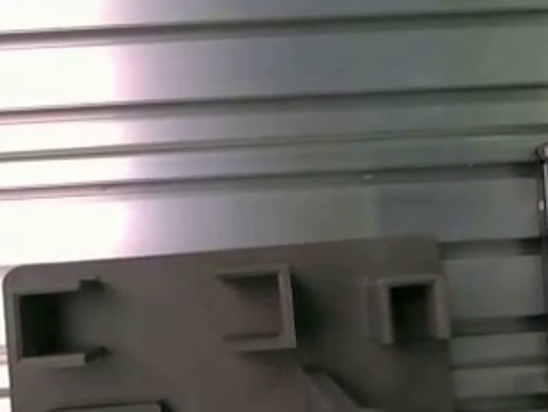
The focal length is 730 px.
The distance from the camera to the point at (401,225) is 15 in.
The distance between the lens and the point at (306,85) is 15 in.
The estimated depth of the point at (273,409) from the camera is 14 in.
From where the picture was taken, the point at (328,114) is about 15 in away.
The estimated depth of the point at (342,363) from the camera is 14 in.
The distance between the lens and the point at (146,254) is 14 in.
